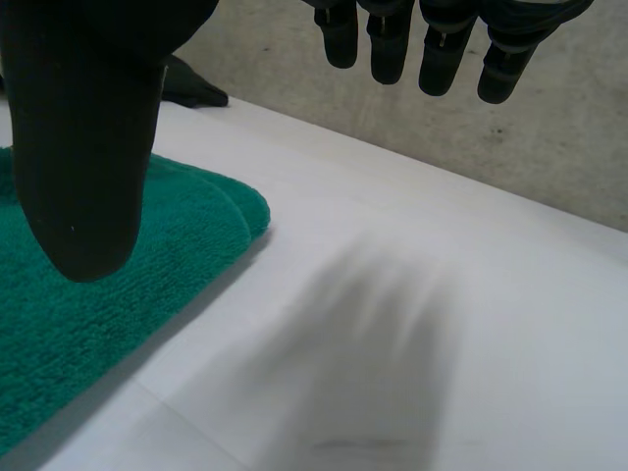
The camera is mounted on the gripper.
front-most of pixel column 384, row 388, pixel column 476, row 99: pixel column 384, row 388
less depth (pixel column 456, row 399 vs pixel column 291, row 147): pixel column 456, row 399
farther from camera (pixel column 169, row 335 vs pixel column 170, row 424): pixel column 169, row 335
camera depth of pixel column 235, row 281: 25 centimeters
